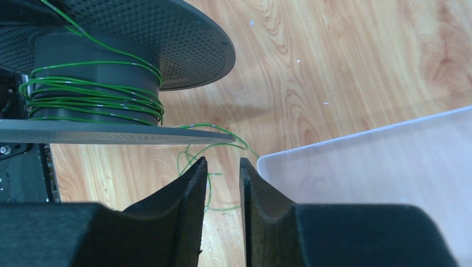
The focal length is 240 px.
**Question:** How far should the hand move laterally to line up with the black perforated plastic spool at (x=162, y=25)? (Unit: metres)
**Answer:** Left by 0.033 metres.

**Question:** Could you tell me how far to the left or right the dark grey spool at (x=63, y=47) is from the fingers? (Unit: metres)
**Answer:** Left by 0.090 metres.

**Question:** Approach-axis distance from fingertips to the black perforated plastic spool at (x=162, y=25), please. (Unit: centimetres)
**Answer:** About 4.8 centimetres.

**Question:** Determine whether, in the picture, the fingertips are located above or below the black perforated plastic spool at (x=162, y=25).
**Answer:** Below.

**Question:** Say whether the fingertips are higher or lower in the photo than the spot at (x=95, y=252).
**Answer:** Higher.

